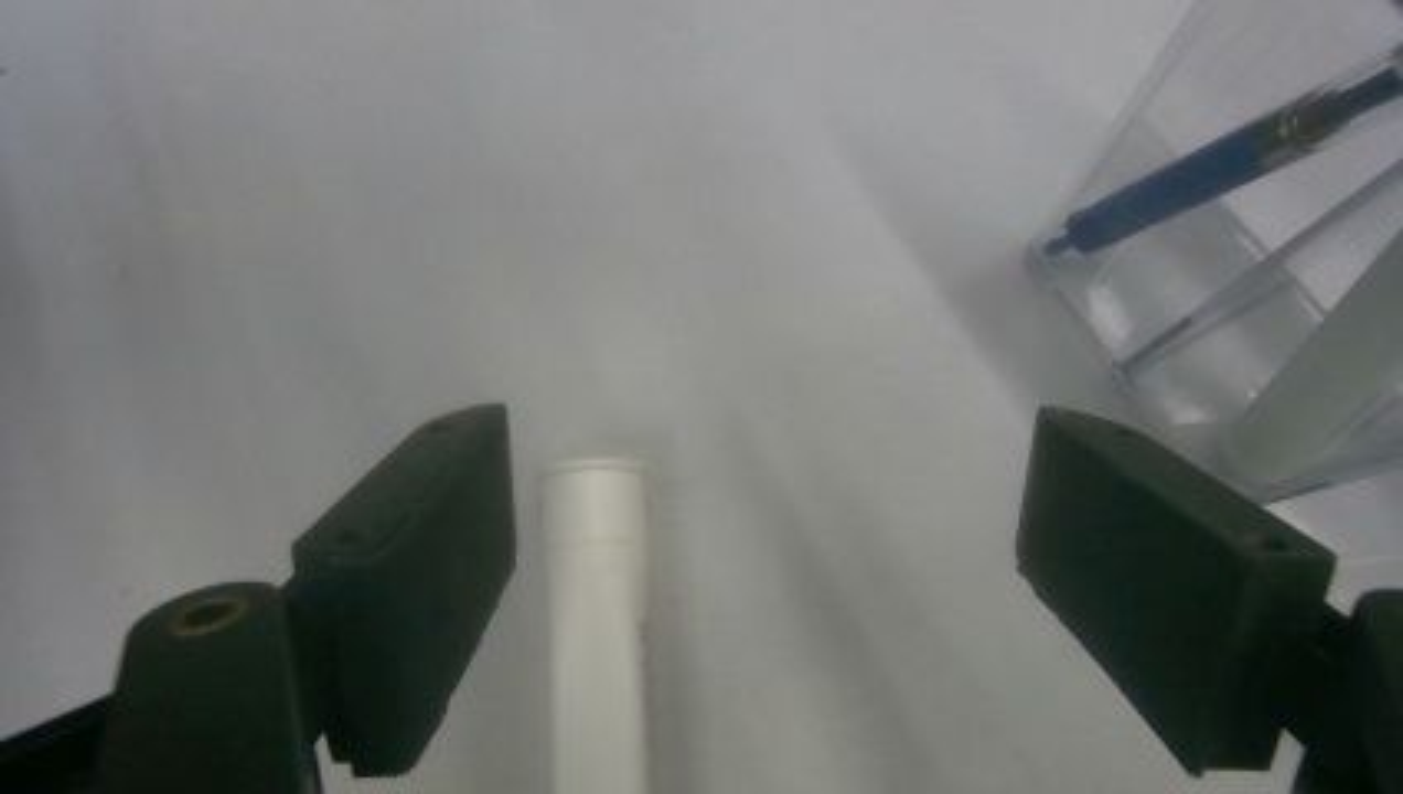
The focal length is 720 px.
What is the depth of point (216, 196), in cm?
22.1
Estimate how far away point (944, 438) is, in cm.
18.4
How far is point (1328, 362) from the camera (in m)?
0.13
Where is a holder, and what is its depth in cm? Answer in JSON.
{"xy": [1222, 312], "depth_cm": 17.9}
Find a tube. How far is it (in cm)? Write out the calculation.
Position in the image: (597, 630)
Opposite edges: (550, 625), (643, 625)
Apparent size = 643 - 550 = 93 px
Actual size ≈ 2.0 cm
Distance = focal length · actual size / apparent size = 720 · 2.0 / 93 = 15.5 cm
